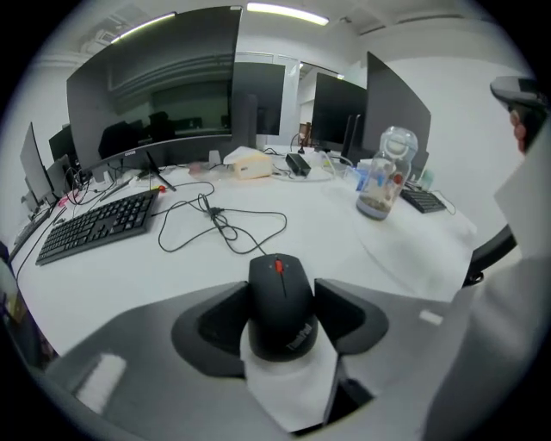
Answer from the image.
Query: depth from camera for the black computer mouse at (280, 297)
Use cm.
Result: About 9.6 cm.
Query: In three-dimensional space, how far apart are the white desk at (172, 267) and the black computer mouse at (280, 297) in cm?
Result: About 12.8 cm.
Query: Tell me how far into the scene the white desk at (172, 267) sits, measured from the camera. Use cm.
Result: About 12.3 cm.
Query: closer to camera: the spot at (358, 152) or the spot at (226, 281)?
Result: The spot at (226, 281).
